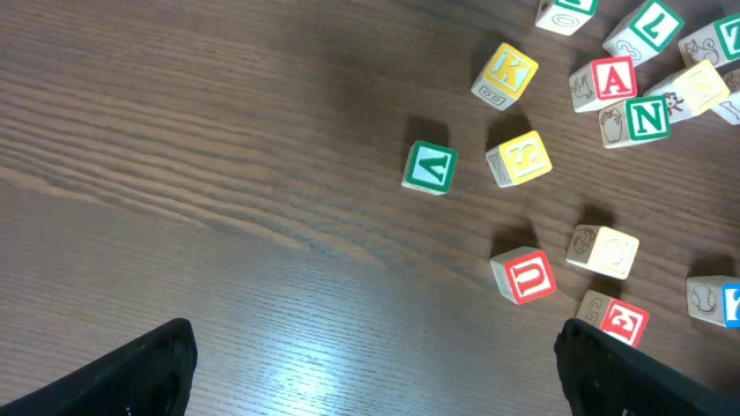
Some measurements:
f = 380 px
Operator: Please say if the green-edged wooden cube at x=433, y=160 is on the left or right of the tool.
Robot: Right.
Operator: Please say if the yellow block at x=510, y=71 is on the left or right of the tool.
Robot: Right.
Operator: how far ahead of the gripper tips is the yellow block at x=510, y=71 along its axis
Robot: About 8.1 inches.
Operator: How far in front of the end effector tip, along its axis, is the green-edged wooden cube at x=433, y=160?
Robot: About 6.9 inches.
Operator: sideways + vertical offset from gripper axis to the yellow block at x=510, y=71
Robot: 3.8 inches right, 1.7 inches up.
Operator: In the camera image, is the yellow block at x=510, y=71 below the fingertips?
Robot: No.
